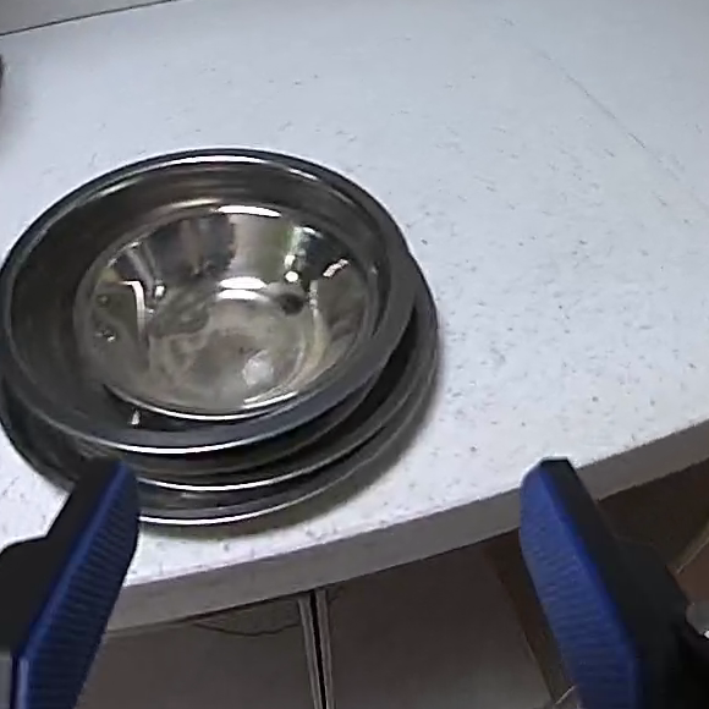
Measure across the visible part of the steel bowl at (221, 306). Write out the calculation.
Actual span ≈ 12.9 cm
Edge pixels: (82, 352), (357, 260)
Apparent span = √((357 - 82)² + (352 - 260)²) = 290 px
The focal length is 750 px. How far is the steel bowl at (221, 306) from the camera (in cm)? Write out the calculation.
Distance from the camera = focal length × actual span / apparent span = 750 × 12.9 / 290 = 33.4 cm
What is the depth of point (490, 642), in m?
0.559
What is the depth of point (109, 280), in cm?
33.1
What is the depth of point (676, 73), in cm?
57.0
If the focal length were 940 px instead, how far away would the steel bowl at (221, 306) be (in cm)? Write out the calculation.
Distance from the camera = focal length × actual span / apparent span = 940 × 12.9 / 290 = 41.8 cm
